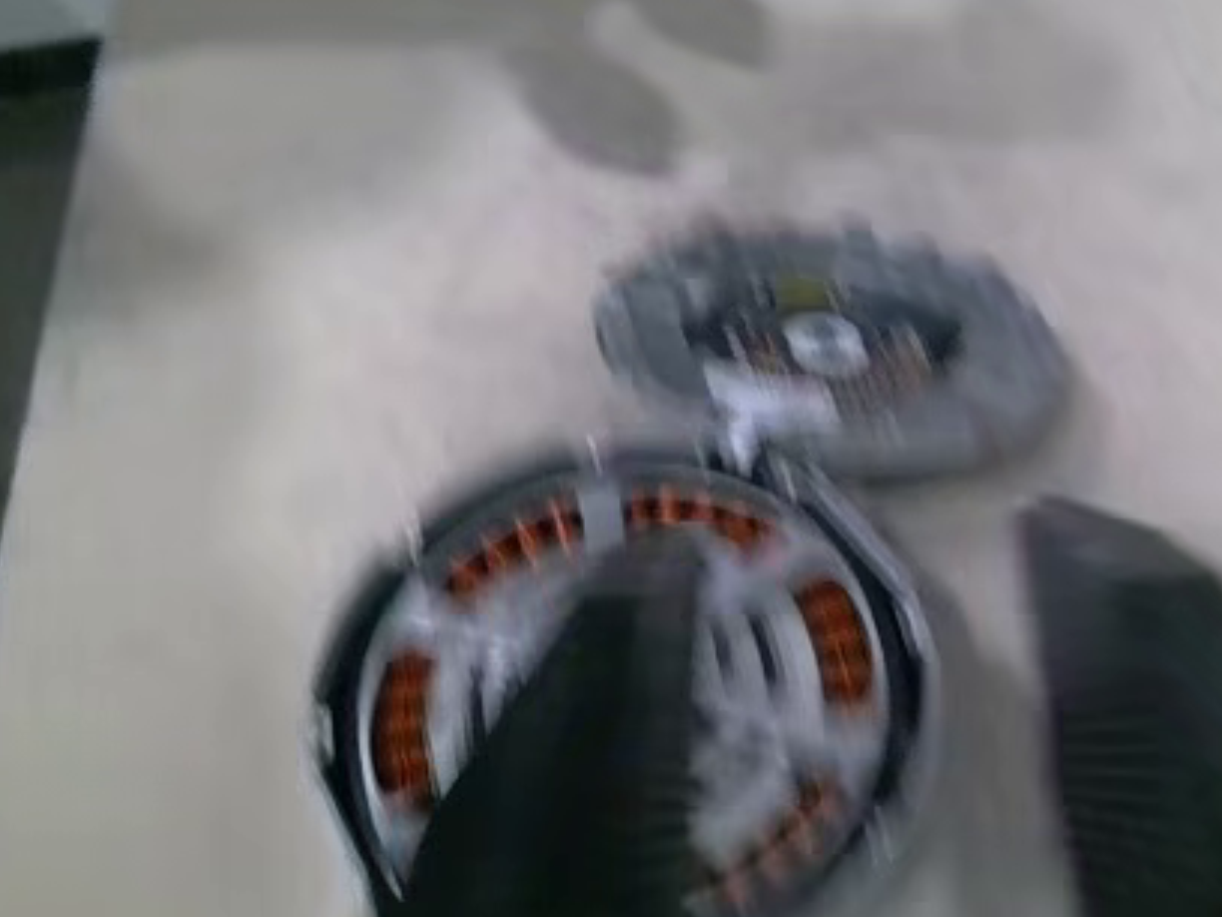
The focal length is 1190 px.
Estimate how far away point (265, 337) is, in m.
0.272
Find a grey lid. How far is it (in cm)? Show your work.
Pixel: (873, 358)
Edge pixels: (608, 287), (1060, 406)
Apparent span = √((1060 − 608)² + (406 − 287)²) = 467 px
Real span ≈ 10.0 cm
Distance = focal length × real span ÷ apparent span = 1190 × 10.0 ÷ 467 = 25.5 cm
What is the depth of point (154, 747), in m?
0.208
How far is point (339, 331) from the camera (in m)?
0.272
